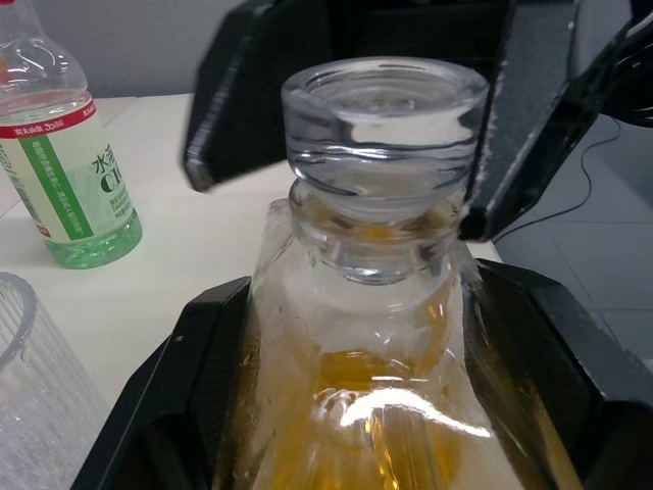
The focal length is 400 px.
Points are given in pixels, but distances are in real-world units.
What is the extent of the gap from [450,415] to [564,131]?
0.165 ft

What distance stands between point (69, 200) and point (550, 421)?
27.0 centimetres

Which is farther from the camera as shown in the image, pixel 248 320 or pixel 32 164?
pixel 32 164

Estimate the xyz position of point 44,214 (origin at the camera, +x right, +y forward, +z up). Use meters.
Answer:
(-0.176, 0.247, 0.019)

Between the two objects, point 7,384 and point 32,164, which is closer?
point 7,384

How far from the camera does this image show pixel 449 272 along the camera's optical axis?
7.4cm

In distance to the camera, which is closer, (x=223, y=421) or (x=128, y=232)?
(x=223, y=421)

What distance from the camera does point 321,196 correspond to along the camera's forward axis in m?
0.063

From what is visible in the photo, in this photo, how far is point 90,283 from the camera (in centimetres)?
26.4

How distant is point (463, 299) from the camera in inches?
3.16

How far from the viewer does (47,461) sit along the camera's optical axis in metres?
0.114

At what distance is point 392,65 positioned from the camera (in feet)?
0.222

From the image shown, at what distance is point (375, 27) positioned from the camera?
0.320ft

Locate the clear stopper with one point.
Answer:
(385, 113)

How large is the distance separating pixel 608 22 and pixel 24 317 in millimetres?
149

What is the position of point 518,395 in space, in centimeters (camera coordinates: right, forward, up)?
(3.4, 7.0, -2.6)

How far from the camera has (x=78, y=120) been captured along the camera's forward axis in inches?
9.20

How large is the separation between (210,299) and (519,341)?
0.189 ft
